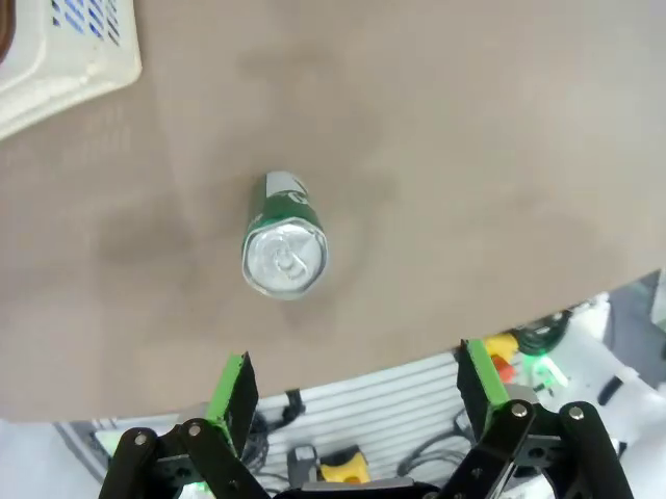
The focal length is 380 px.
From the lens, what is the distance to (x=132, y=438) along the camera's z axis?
89mm

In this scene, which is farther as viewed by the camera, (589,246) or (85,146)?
(589,246)

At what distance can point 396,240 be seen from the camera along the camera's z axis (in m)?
0.373

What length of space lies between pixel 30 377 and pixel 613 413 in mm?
880

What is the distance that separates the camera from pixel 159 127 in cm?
29.3

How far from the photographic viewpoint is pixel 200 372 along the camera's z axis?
388 millimetres

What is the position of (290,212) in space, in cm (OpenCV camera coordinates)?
(-2.6, -2.5, 22.0)

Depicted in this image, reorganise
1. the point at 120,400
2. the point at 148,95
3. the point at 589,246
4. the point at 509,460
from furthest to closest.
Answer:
the point at 589,246 > the point at 120,400 > the point at 148,95 > the point at 509,460

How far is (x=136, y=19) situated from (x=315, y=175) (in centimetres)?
22.3

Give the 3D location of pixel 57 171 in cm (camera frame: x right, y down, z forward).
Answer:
(-26.3, -8.1, 28.5)

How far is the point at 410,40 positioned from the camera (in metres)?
0.303

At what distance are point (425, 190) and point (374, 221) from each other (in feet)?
0.195

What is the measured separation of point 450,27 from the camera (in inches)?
11.91

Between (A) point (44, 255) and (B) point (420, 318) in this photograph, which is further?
(B) point (420, 318)

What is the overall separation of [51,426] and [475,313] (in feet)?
6.277

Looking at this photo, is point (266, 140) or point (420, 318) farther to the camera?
point (420, 318)

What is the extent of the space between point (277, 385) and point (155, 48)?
0.370m

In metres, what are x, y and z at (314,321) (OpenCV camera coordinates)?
(-0.020, 0.069, 0.390)

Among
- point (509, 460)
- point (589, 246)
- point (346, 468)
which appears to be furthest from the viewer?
point (346, 468)

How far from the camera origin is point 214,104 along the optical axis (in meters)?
0.296

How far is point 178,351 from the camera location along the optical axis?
1.230 ft

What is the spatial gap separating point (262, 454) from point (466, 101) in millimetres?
623

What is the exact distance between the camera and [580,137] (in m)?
0.368
